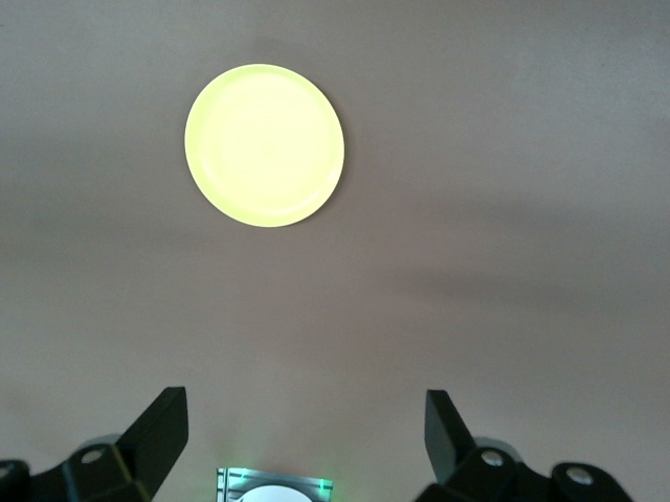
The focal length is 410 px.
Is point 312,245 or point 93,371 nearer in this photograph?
point 312,245

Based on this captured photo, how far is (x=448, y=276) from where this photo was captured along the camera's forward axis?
1.761 ft

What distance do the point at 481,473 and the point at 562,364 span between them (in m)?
0.57

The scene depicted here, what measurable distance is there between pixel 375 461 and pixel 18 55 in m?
0.73

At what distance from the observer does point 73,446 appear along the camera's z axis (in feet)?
2.18

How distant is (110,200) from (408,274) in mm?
397

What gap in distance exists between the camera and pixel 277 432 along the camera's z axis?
2.101 feet

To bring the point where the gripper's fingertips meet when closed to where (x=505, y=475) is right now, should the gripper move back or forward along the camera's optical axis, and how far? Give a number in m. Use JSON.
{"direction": "back", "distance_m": 0.065}

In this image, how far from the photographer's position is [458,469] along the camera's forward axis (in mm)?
105

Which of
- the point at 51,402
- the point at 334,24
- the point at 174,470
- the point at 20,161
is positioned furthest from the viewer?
the point at 174,470

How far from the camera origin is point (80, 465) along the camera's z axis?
0.10m

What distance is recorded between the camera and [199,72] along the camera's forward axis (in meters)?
0.46

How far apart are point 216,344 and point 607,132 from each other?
574 mm

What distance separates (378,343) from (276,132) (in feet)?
1.04

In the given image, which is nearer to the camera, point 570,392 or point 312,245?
point 312,245

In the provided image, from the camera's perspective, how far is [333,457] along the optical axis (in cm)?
65.5

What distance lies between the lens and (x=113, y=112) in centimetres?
47.6

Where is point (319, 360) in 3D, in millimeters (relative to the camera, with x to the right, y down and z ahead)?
(-26, 157, 590)

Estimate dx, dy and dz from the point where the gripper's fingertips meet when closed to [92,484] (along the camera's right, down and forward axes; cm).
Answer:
(-4.7, -0.5, -6.9)

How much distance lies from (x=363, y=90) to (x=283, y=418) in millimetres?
490

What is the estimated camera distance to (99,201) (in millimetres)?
516

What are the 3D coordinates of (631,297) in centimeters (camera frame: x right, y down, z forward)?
(39.6, 6.0, 54.0)

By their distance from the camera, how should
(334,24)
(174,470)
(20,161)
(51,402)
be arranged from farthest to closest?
1. (174,470)
2. (51,402)
3. (20,161)
4. (334,24)

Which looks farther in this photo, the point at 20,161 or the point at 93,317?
the point at 93,317

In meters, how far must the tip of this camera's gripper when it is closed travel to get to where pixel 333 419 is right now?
0.51

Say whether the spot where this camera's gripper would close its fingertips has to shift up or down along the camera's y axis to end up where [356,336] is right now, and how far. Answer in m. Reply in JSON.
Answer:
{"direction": "down", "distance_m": 0.058}

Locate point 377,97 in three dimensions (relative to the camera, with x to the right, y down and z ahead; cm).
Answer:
(4.5, -17.7, 46.2)
